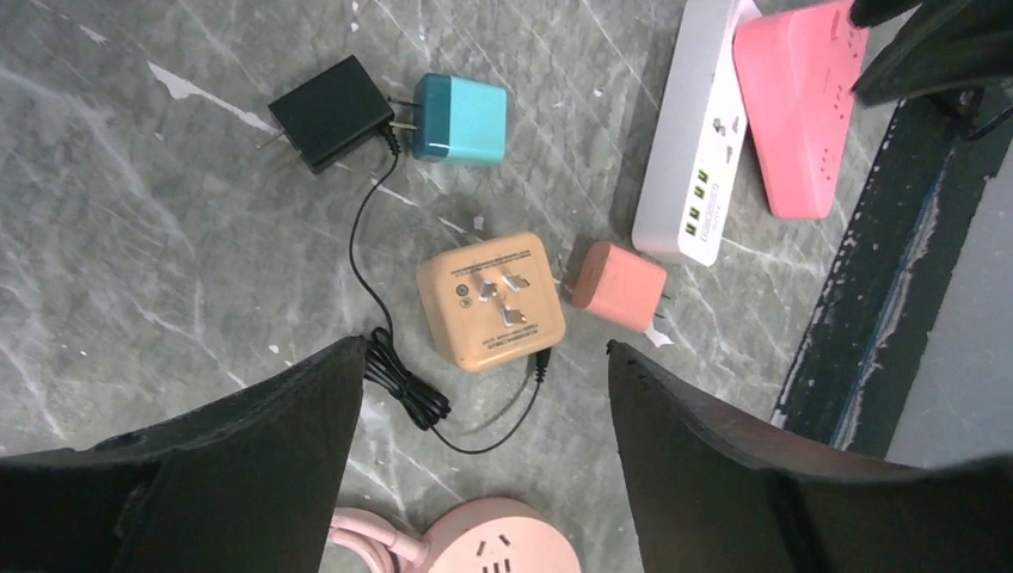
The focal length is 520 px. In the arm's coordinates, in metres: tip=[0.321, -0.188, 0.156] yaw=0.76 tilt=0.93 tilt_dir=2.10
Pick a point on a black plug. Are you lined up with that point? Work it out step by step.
Black plug: at (331, 112)
Where the gripper would land if lowered vertically: (425, 324)
Gap right in the image: about -0.048 m
Gap up in the image: about 0.102 m
Image right, in the arm's axes = (cos(yaw), sin(yaw)) = (cos(0.76), sin(0.76)) = (0.725, 0.689)
Image up, in the arm's axes = (-sin(yaw), cos(yaw)) = (-0.689, 0.725)
Move = gap right * image right + gap up * image up = -0.048 * (0.725, 0.689) + 0.102 * (-0.689, 0.725) = (-0.105, 0.041) m
New position = tip + move = (0.321, -0.188) + (-0.105, 0.041) = (0.216, -0.147) m
Distance to move = sqrt((-0.105)^2 + 0.041^2) = 0.113 m
Lined up (within 0.02 m)? 0.113 >= 0.02, so no
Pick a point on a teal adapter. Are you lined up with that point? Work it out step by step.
Teal adapter: at (460, 117)
Where the gripper would land if lowered vertically: (425, 324)
Gap right in the image: about 0.015 m
Gap up in the image: about 0.106 m
Image right, in the arm's axes = (cos(yaw), sin(yaw)) = (cos(0.76), sin(0.76)) = (0.725, 0.689)
Image up, in the arm's axes = (-sin(yaw), cos(yaw)) = (-0.689, 0.725)
Move = gap right * image right + gap up * image up = 0.015 * (0.725, 0.689) + 0.106 * (-0.689, 0.725) = (-0.062, 0.087) m
New position = tip + move = (0.321, -0.188) + (-0.062, 0.087) = (0.259, -0.101) m
Distance to move = sqrt((-0.062)^2 + 0.087^2) = 0.107 m
Lined up (within 0.02 m)? 0.107 >= 0.02, so no
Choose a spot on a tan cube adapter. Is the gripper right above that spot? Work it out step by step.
Tan cube adapter: at (490, 301)
Where the gripper would land if lowered vertically: (425, 324)
Gap right in the image: about 0.024 m
Gap up in the image: about 0.013 m
Image right, in the arm's axes = (cos(yaw), sin(yaw)) = (cos(0.76), sin(0.76)) = (0.725, 0.689)
Image up, in the arm's axes = (-sin(yaw), cos(yaw)) = (-0.689, 0.725)
Move = gap right * image right + gap up * image up = 0.024 * (0.725, 0.689) + 0.013 * (-0.689, 0.725) = (0.008, 0.026) m
New position = tip + move = (0.321, -0.188) + (0.008, 0.026) = (0.329, -0.162) m
Distance to move = sqrt(0.008^2 + 0.026^2) = 0.027 m
Lined up (within 0.02 m)? 0.027 >= 0.02, so no
